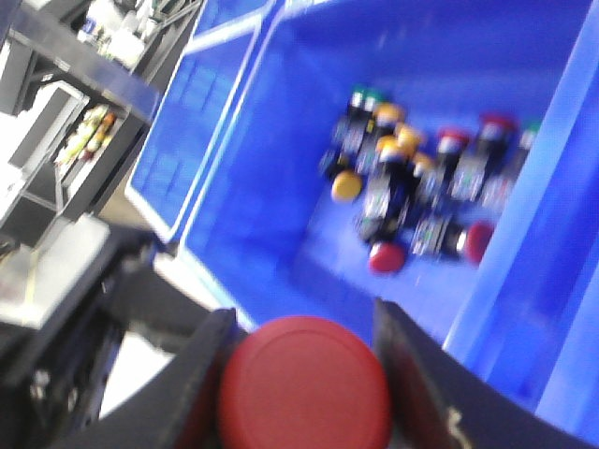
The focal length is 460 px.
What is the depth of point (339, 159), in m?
0.59
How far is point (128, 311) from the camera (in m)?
0.17
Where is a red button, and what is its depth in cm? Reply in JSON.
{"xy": [304, 385], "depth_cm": 8.9}
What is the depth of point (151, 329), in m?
0.17
